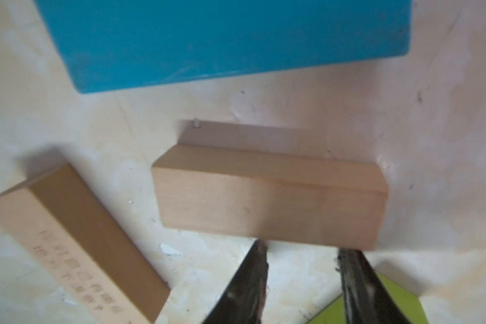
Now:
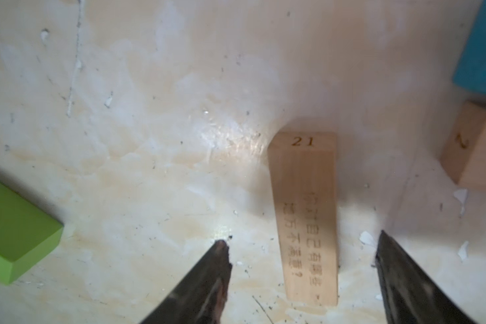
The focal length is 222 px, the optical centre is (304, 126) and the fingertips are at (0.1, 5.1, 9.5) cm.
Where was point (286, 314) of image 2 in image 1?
out of view
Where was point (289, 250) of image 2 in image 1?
[73, 288]
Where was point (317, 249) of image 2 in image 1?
[91, 280]
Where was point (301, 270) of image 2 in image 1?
[97, 303]
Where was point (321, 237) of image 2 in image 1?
[85, 267]
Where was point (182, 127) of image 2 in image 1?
out of view
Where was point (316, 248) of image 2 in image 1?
[90, 279]
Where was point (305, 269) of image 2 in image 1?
[99, 301]
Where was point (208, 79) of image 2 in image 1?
out of view
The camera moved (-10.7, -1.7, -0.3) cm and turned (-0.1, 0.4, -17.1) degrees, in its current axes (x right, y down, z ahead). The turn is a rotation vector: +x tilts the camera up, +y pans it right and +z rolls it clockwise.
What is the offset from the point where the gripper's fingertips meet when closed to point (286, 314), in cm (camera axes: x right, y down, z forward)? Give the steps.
Same point in image 1: out of view, so can't triangulate
Depth ≈ 13.3 cm
Right of the camera ≈ -1.0 cm
Down from the camera ≈ 10.6 cm
From the fingertips = (right, down, depth) − fingertips = (-1.0, 10.6, 13.3) − (0.1, 5.1, 9.5) = (-1.1, 5.5, 3.8) cm
Would closing now pinch that exact spot? no
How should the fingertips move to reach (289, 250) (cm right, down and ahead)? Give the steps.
Same point in image 1: (73, 288)
Lens distortion: small
Without the rotation = (73, 288) rotated by (0.1, -0.4, 17.1) degrees = (32, 213)
Parallax in x = 32 − 289 = -257 px
Pixels from centre = 32 − 304 = -272 px
Depth = (focal length × move right − pixels from centre × move ahead) ÷ parallax = (222 × (-10.7) − (-272) × (-0.3)) ÷ (-257) = (-2375.4 − 81.6) ÷ (-257) = -2457 ÷ (-257) = 9.6 cm
Right of the camera ≈ -0.6 cm
Down from the camera ≈ 5.0 cm
From the fingertips = (right, down, depth) − fingertips = (-0.6, 5.0, 9.6) − (0.1, 5.1, 9.5) = (-0.7, -0.1, 0.1) cm
Would closing now pinch that exact spot? yes
